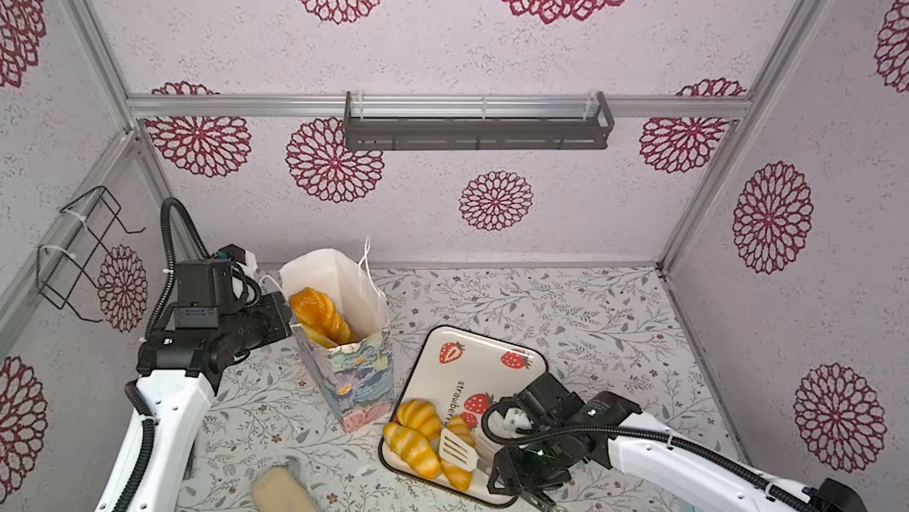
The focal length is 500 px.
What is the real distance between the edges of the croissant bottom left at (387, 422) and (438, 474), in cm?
13.0
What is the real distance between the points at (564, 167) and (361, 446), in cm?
72.6
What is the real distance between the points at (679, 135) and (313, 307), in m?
0.821
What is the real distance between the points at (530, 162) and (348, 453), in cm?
71.0
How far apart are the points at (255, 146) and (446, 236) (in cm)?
48.4
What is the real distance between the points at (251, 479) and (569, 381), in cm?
65.5
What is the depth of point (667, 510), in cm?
86.8
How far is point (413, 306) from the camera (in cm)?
116.8
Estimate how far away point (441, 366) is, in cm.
105.3
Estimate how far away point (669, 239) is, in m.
1.228
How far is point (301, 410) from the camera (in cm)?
99.6
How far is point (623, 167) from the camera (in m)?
1.084
